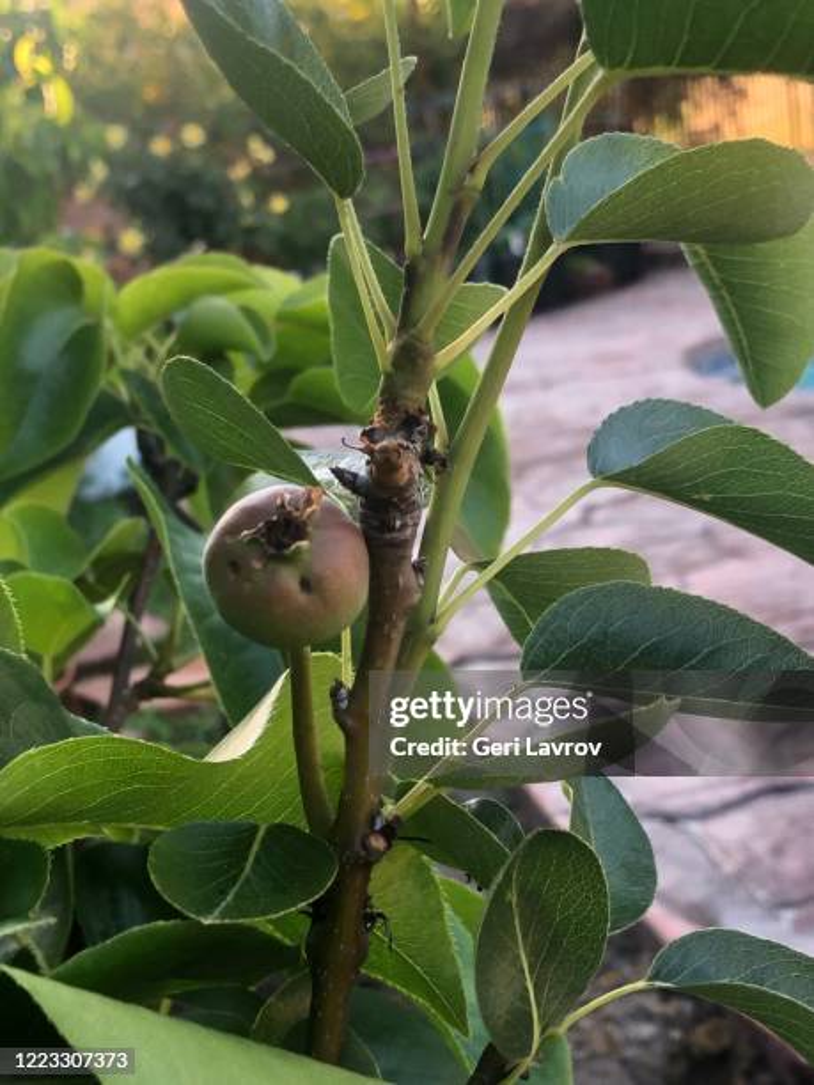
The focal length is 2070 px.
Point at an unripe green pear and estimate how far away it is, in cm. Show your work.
Position in the image: (288, 568)
Opposite edges: (220, 518), (355, 617)
Span in the image = sqrt((355 - 220)^2 + (617 - 518)^2) = 167 px
True span ≈ 2.6 cm
Depth = focal length * true span / span in the image = 2070 * 2.6 / 167 = 32.2 cm
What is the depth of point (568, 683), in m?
0.359
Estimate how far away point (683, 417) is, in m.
0.392
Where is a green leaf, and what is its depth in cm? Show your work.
Position in the image: (206, 623)
Opposite edges: (133, 467), (254, 704)
Span in the image = sqrt((254 - 133)^2 + (704 - 467)^2) = 266 px
True span ≈ 6.0 cm
Depth = focal length * true span / span in the image = 2070 * 6.0 / 266 = 46.7 cm
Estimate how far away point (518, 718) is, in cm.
36.4
